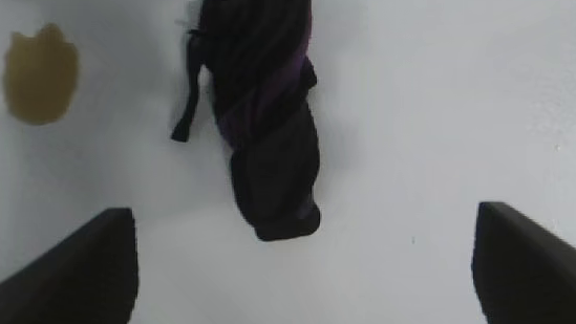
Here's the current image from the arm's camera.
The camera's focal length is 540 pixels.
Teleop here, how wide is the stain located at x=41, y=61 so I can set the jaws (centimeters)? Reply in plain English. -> 3.7 cm, roughly.
